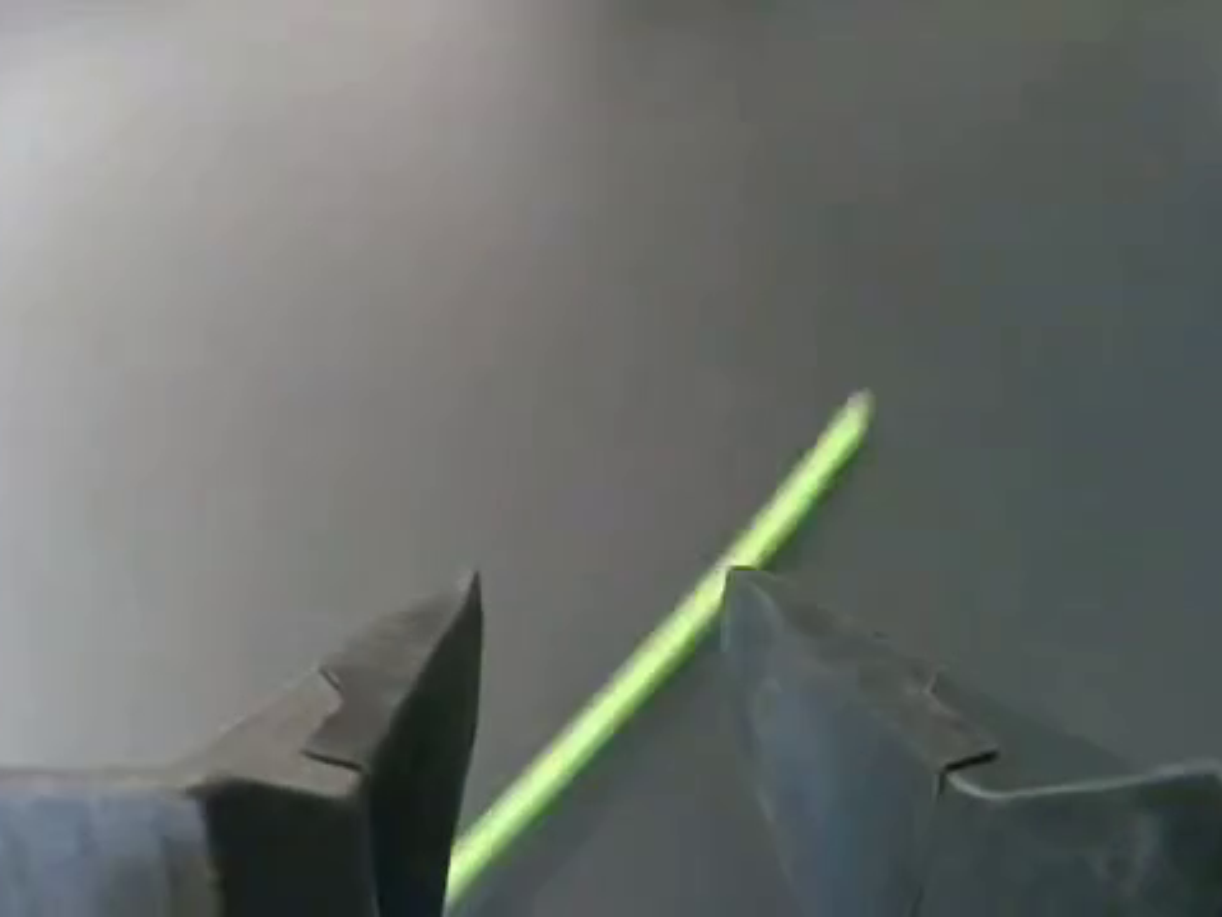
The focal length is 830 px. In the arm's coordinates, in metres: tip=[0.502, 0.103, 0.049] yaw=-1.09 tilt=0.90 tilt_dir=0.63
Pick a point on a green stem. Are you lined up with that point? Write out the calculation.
Green stem: pixel (673, 650)
Where the gripper would land, going straight down: (645, 714)
Offset right in the picture ≈ 0.006 m
Offset up in the picture ≈ 0.012 m
Picture right, in the arm's axes = (cos(yaw), sin(yaw)) = (cos(-1.09), sin(-1.09)) = (0.462, -0.887)
Picture up, in the arm's axes = (-sin(yaw), cos(yaw)) = (0.887, 0.462)
Move = offset right × picture right + offset up × picture up = 0.006 × (0.462, -0.887) + 0.012 × (0.887, 0.462) = (0.013, 0.000) m
Goal = tip + move = (0.502, 0.103) + (0.013, 0.000) = (0.515, 0.103) m
Length of the move = √(0.013² + 0.000²) = 0.013 m
Lined up (within 0.02 m)? 0.013 < 0.02, so yes
